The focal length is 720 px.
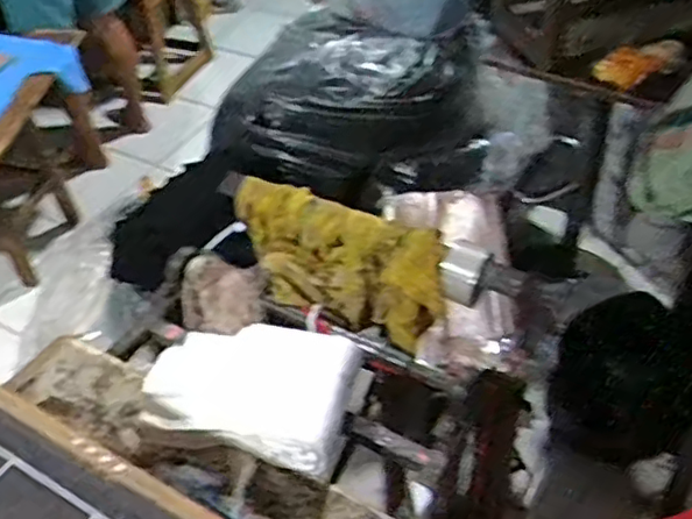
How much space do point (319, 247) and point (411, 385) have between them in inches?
10.10

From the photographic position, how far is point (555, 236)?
2.033 meters

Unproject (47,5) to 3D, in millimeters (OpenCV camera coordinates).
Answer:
(-919, -783, 2214)

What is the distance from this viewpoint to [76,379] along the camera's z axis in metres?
0.989

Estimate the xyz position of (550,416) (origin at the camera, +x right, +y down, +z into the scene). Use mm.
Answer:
(487, 373, 1714)

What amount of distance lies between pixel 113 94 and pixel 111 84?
0.038m

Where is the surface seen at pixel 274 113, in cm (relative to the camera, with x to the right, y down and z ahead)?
(-16.3, -33.2, 163.5)

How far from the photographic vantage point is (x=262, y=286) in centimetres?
105.2

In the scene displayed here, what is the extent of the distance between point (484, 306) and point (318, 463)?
0.501 metres

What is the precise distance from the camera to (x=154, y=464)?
34.30 inches

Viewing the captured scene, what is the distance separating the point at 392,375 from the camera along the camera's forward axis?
97.2cm

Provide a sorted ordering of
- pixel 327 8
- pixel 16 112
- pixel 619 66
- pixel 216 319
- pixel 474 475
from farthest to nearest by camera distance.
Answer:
pixel 16 112, pixel 327 8, pixel 474 475, pixel 619 66, pixel 216 319

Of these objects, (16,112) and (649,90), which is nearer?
(649,90)

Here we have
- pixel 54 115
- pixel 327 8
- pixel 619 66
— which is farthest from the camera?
pixel 54 115

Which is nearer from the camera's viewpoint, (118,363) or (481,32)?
(118,363)

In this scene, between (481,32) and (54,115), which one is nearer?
(481,32)

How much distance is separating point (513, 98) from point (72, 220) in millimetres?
1549

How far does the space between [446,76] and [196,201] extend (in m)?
0.696

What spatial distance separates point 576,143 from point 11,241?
66.60 inches

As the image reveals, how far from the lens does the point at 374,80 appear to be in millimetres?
1584

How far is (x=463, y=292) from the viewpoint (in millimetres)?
998

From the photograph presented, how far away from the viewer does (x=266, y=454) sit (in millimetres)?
859

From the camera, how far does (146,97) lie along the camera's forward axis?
2758mm
